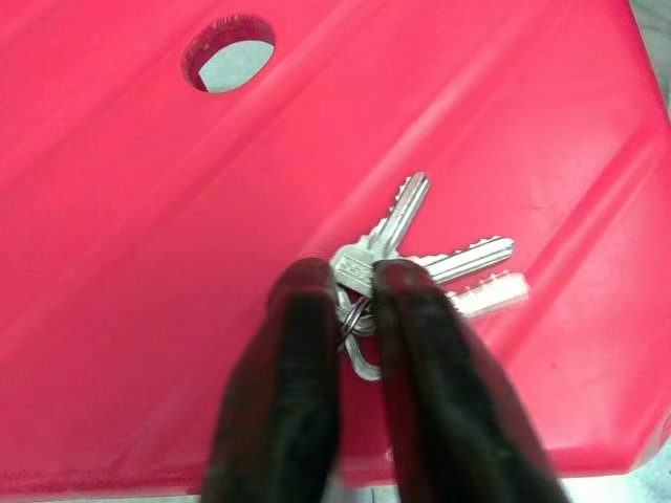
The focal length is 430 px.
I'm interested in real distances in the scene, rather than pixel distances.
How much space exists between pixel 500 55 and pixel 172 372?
0.420ft

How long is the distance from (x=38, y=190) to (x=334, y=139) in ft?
0.297

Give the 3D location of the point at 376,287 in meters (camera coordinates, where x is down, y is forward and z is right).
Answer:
(0.009, 0.086, 0.009)

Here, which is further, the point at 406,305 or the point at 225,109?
the point at 225,109

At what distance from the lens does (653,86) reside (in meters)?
0.116

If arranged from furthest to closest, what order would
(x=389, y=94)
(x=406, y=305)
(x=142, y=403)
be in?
(x=389, y=94) > (x=142, y=403) > (x=406, y=305)

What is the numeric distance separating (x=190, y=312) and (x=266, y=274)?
2.2cm

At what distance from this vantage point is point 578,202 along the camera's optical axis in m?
0.109

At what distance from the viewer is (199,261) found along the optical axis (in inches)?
4.51

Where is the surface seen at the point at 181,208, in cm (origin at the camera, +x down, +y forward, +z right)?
(-1.1, 12.0, -4.3)

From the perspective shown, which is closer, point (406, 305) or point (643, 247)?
point (406, 305)

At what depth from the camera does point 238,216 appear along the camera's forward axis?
118mm

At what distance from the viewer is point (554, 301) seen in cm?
10.2

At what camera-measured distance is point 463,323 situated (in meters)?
0.068

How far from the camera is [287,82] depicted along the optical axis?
0.130 meters

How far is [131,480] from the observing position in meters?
0.100

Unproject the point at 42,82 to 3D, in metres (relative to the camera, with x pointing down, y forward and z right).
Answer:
(-0.054, 0.139, -0.096)

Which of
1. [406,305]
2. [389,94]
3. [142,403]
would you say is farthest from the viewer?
[389,94]

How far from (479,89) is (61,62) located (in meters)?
0.136

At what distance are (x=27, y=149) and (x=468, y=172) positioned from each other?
134 mm

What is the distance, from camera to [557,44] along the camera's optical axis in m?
0.124

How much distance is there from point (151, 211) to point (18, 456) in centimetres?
6.9
